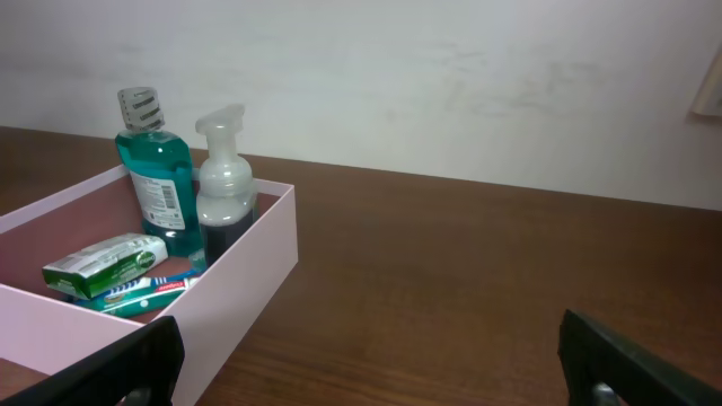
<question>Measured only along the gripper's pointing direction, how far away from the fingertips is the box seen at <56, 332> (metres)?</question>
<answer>Roughly 0.099 metres.</answer>
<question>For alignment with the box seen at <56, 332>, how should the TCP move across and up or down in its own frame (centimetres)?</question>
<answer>Shift 18.9 centimetres to the left and 9.7 centimetres down.</answer>
